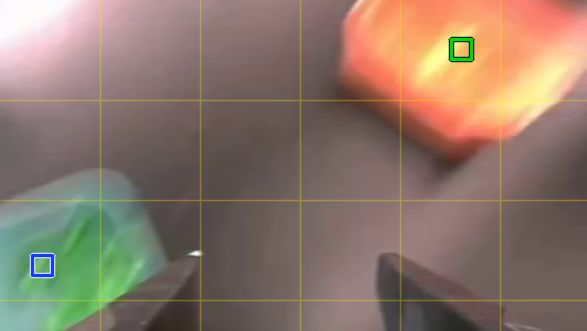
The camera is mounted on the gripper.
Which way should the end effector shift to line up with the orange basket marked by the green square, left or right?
right
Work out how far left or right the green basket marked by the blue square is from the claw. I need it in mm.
151 mm to the left
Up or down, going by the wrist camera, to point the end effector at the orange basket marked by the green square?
up
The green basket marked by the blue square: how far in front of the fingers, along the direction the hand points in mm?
150 mm
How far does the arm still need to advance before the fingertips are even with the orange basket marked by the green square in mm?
243 mm
